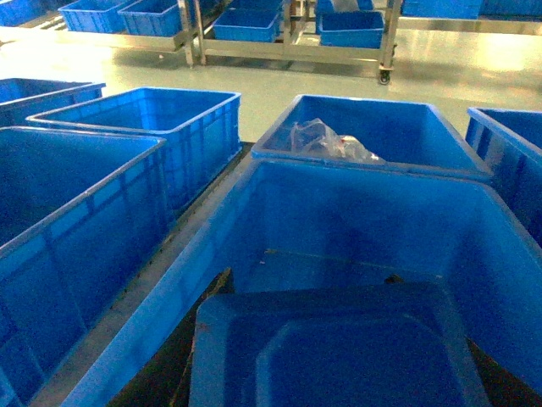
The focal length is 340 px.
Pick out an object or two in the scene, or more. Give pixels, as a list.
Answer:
- empty blue bin (356, 213)
- bag crate (399, 127)

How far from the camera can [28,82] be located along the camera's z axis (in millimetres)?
1103

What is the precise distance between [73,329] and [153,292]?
0.206 meters

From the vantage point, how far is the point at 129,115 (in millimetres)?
947

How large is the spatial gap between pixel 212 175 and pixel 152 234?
0.978 feet

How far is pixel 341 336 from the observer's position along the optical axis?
0.198 feet

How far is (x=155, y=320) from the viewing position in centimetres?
23.8

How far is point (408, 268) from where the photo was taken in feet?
1.713

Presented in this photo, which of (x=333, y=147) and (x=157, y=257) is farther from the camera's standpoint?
(x=333, y=147)

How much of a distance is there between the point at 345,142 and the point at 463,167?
31.9cm

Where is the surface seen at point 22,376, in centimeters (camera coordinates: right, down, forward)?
(-24.4, 15.9, 32.2)

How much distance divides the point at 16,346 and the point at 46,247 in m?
0.094

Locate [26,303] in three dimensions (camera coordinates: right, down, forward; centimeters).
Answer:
(-23.9, 8.9, 32.1)

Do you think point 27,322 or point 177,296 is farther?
point 27,322

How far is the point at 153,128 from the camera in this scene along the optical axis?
104.5 centimetres

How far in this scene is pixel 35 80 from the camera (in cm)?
109.4

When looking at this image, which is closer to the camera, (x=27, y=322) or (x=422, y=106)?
(x=27, y=322)

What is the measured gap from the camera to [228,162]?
3.013ft
